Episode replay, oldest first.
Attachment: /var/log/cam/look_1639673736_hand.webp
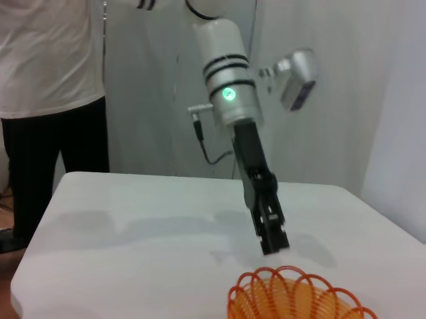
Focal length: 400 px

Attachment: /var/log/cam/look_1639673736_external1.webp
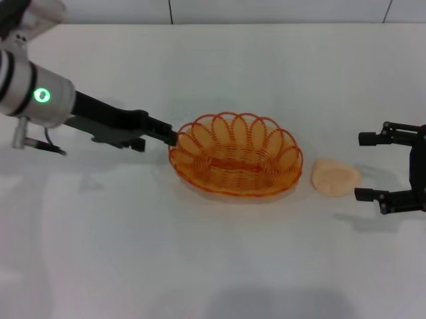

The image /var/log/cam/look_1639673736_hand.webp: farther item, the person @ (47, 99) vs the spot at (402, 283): person @ (47, 99)
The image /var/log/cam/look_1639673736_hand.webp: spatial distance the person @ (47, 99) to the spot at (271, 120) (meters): 0.76
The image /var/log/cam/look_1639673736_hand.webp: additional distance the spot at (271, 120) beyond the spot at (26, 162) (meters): 0.23
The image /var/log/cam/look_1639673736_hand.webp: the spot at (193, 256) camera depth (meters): 0.54
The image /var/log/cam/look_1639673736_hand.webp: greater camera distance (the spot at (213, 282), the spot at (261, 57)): spot at (261, 57)
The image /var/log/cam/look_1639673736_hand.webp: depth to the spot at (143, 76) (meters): 1.76
